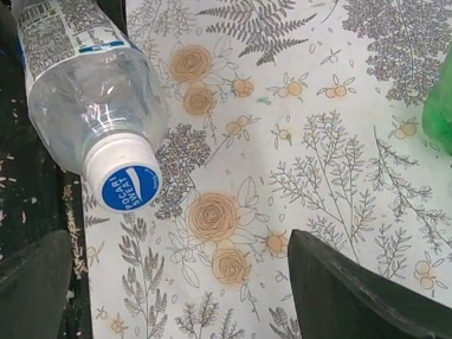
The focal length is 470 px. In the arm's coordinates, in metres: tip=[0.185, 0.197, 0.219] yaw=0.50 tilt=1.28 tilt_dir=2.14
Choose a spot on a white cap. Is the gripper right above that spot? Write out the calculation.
White cap: pixel (121, 170)
Where the gripper would land: (249, 318)
Gap right in the image ~ -0.029 m
Gap up in the image ~ 0.036 m
Image right, in the arm's axes = (cos(yaw), sin(yaw)) = (cos(0.50), sin(0.50)) = (0.878, 0.479)
Image up, in the arm's axes = (-sin(yaw), cos(yaw)) = (-0.479, 0.878)
Move = gap right * image right + gap up * image up = -0.029 * (0.878, 0.479) + 0.036 * (-0.479, 0.878) = (-0.043, 0.018) m
Target = tip + move = (0.185, 0.197) + (-0.043, 0.018) = (0.142, 0.215) m
Length of the move = sqrt((-0.043)**2 + 0.018**2) = 0.047 m
Lined up (within 0.02 m)? 0.047 >= 0.02, so no
